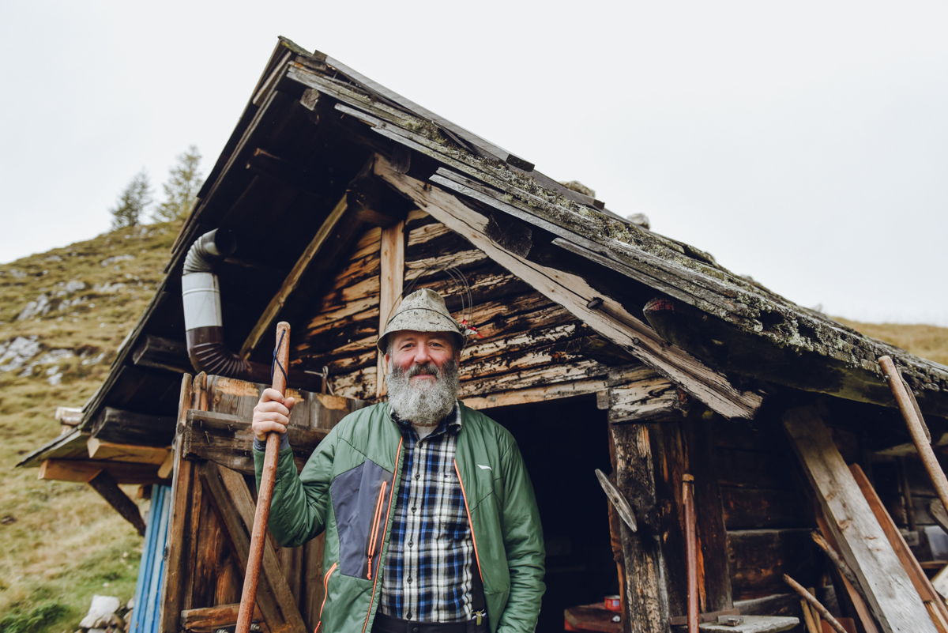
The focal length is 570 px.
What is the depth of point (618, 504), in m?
2.91
